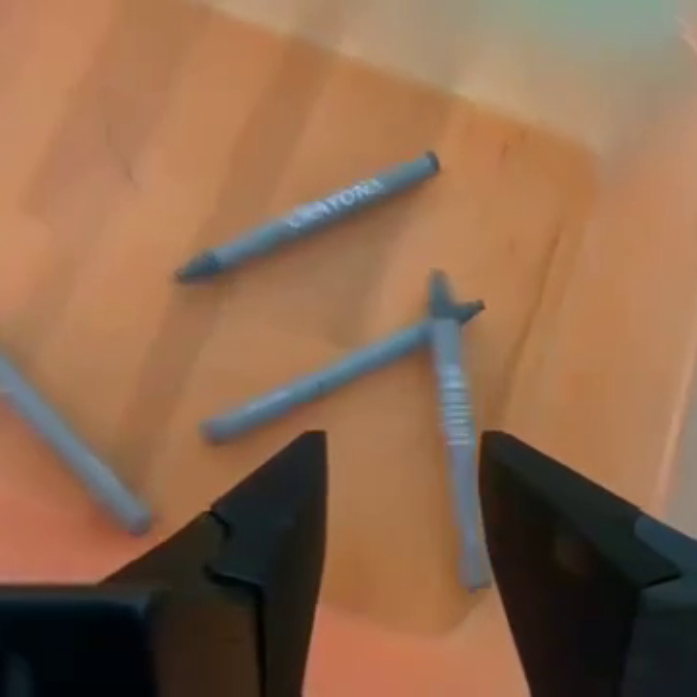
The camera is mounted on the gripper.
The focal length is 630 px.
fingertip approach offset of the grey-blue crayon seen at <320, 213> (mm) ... 95
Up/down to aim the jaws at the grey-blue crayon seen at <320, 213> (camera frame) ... up
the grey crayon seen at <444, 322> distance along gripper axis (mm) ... 79
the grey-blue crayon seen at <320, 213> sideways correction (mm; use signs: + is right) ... -22
